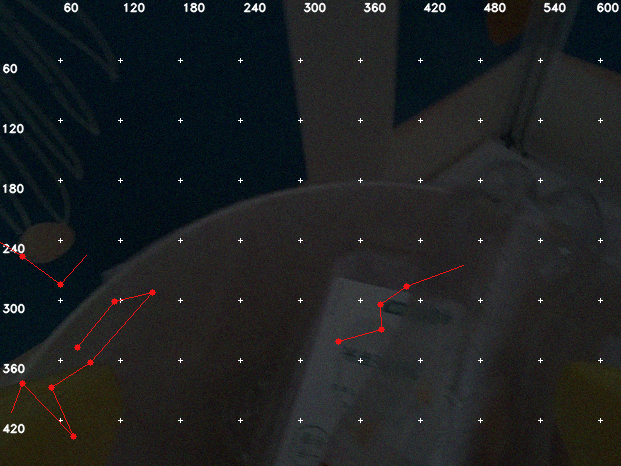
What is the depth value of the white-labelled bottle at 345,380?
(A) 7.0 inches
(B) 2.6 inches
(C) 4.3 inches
A
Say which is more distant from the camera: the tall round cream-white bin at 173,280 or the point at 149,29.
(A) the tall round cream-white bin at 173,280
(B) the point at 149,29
B
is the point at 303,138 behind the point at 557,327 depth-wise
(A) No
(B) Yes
B
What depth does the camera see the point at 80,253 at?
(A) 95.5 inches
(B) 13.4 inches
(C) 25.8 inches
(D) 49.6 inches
B
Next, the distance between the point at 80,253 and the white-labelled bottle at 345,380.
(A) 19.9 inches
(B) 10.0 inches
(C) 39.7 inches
B
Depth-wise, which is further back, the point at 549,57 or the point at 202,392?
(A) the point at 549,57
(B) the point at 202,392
A
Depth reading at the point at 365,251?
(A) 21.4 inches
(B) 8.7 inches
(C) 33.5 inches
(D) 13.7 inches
B
